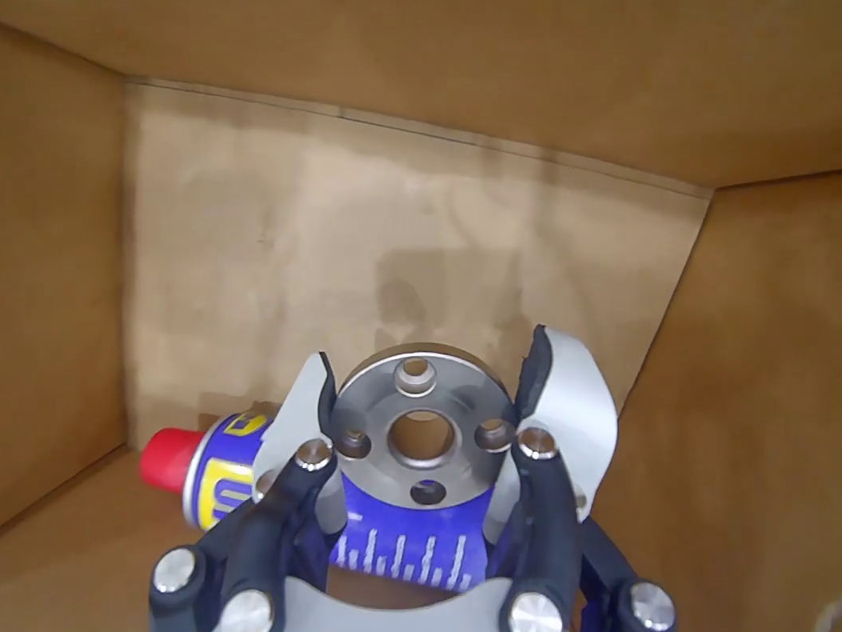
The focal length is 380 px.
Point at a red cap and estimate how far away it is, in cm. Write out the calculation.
Position in the image: (167, 455)
Endpoints: (156, 486), (178, 429)
Size in the image = √((178 − 156)² + (486 − 429)²) = 61 px
Actual size ≈ 3.0 cm
Depth = focal length × actual size ÷ size in the image = 380 × 3.0 ÷ 61 = 18.7 cm
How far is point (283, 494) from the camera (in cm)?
8.3
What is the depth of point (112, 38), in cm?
13.0
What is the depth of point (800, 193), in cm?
12.5
